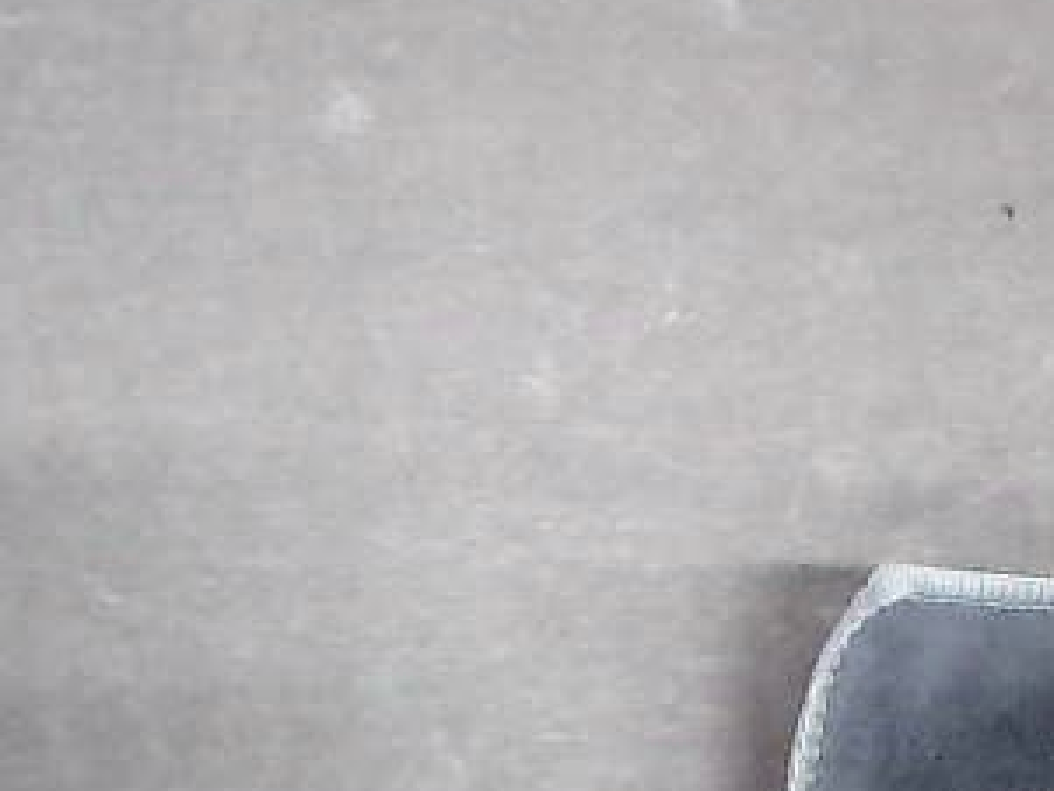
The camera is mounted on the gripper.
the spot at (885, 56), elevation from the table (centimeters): 0
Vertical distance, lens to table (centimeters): 29
